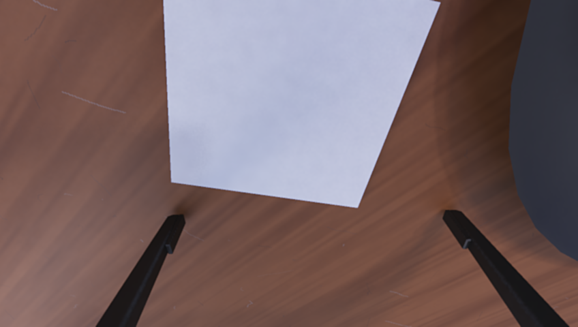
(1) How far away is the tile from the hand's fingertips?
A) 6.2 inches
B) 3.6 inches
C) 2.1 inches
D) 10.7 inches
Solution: C)
